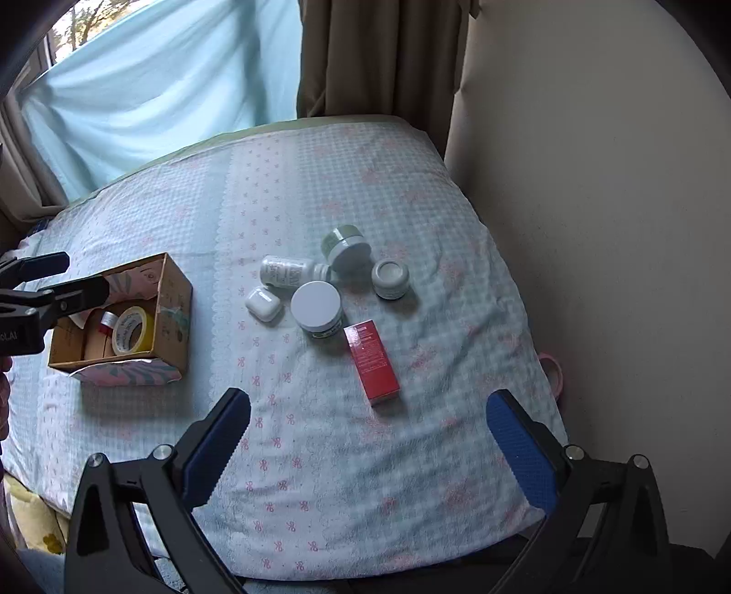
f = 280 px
point <428, 105> / point <501, 122> distance (mm) = 283
point <185, 223> vs point <233, 105> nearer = point <185, 223>
lens-to-point <428, 105> distance (mm) = 691
point <552, 204> depth from viewpoint (mm) = 453
